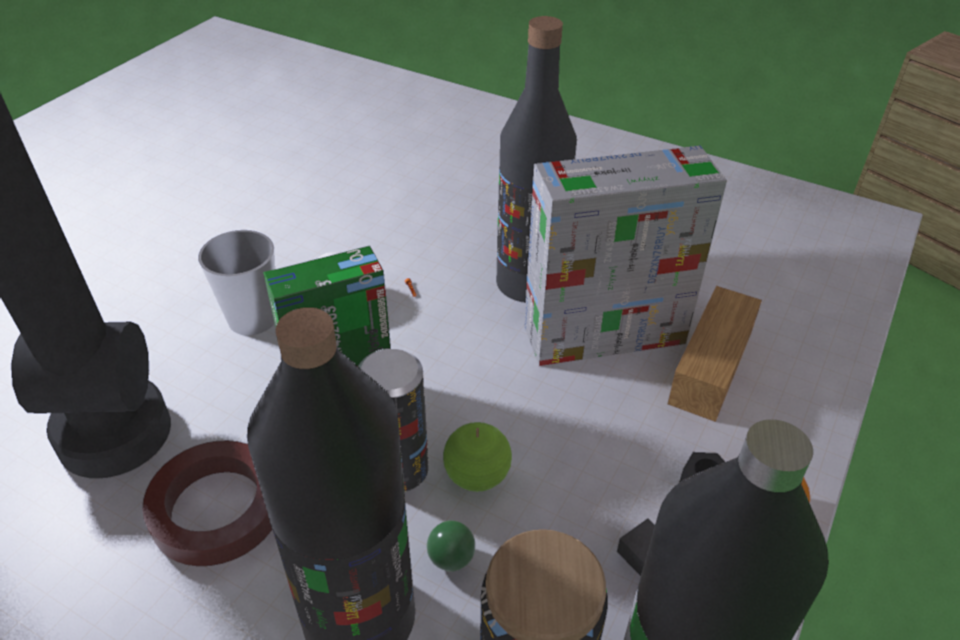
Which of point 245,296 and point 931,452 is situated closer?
point 245,296

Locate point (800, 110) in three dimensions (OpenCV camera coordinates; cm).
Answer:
(101.0, -66.0, 260.8)

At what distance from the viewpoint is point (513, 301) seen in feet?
3.004

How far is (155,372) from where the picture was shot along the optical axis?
833 millimetres

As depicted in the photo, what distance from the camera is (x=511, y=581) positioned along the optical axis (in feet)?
1.704

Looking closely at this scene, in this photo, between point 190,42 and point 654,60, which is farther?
point 654,60

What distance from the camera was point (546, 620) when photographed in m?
0.501

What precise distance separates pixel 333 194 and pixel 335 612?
0.628 m

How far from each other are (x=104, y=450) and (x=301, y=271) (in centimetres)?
23.7

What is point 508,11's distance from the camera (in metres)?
3.142

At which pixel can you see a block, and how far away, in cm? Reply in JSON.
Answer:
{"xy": [714, 353], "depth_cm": 79.3}

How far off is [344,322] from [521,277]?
0.247m

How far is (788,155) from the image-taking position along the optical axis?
7.922 feet

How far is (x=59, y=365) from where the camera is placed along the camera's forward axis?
2.177 ft

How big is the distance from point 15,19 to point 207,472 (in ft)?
9.892

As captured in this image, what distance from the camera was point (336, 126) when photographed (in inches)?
46.71

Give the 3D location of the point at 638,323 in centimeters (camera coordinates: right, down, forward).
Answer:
(15.9, 0.4, 83.1)

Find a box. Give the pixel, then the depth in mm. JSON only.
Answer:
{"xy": [618, 251], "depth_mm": 759}

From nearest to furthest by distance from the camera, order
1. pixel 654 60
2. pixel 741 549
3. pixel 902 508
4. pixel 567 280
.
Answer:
pixel 741 549, pixel 567 280, pixel 902 508, pixel 654 60
